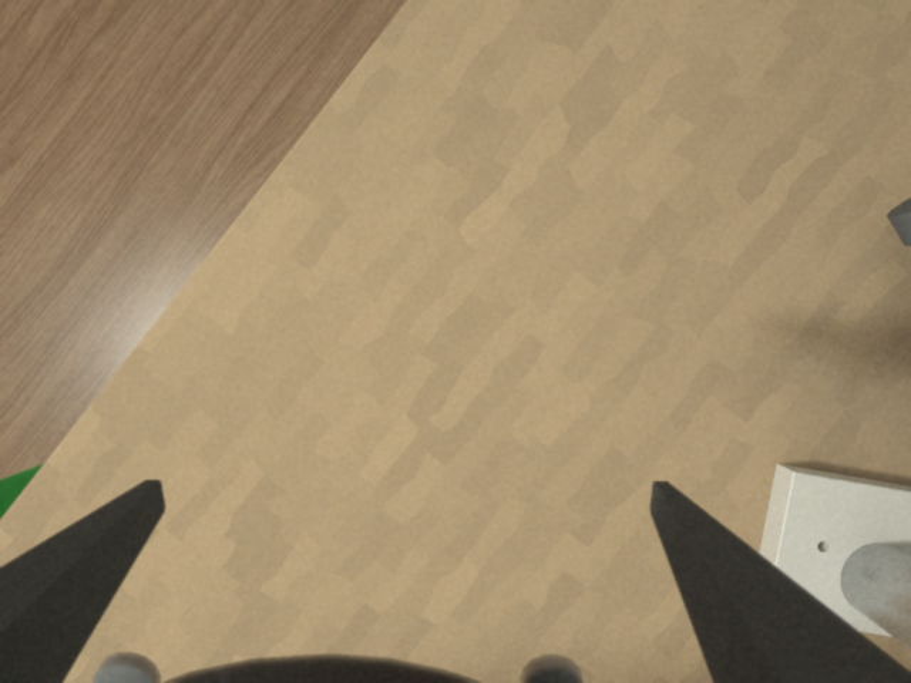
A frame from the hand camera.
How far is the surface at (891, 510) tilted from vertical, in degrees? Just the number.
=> 90
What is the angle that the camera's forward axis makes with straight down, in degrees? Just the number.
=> 3
